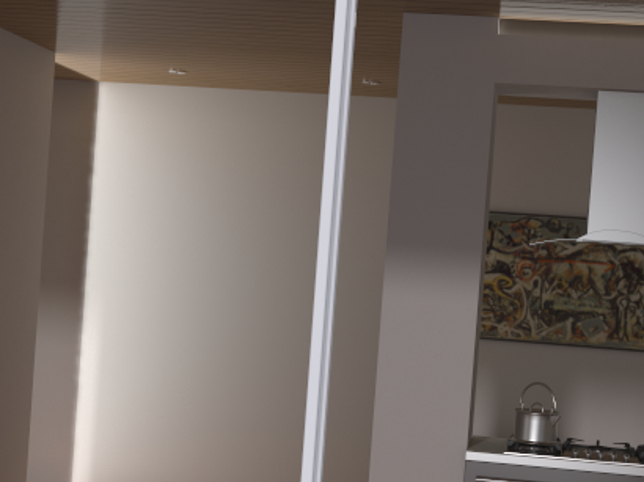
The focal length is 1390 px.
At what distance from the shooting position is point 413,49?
5839 millimetres

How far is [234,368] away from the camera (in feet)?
29.3

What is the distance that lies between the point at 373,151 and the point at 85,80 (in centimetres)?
195

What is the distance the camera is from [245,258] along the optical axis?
8939 mm

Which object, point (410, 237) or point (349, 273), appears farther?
point (349, 273)

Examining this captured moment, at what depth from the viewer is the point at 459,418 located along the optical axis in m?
5.76

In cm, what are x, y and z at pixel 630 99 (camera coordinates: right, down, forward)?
(128, -58, 576)

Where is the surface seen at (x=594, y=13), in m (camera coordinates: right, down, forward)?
(1.08, -0.90, 5.54)

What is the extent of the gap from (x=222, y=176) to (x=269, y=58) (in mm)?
1621

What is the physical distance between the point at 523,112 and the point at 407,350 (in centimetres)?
326

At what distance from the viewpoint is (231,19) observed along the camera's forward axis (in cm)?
635

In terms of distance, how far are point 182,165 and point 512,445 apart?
12.4ft

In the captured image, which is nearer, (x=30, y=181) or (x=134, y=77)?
(x=30, y=181)

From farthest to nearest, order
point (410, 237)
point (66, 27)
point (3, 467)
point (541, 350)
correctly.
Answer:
1. point (541, 350)
2. point (3, 467)
3. point (66, 27)
4. point (410, 237)

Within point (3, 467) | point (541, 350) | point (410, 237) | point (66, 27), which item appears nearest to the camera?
point (410, 237)

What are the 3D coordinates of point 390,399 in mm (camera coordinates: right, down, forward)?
(287, 665, 5814)

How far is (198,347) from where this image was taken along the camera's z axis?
897 centimetres

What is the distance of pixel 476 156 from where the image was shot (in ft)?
19.0

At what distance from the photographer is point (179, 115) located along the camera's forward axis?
29.6ft

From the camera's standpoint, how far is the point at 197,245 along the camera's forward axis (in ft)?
29.5

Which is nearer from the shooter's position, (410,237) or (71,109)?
(410,237)

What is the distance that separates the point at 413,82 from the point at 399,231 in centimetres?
62

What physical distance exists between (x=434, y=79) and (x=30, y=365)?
321cm
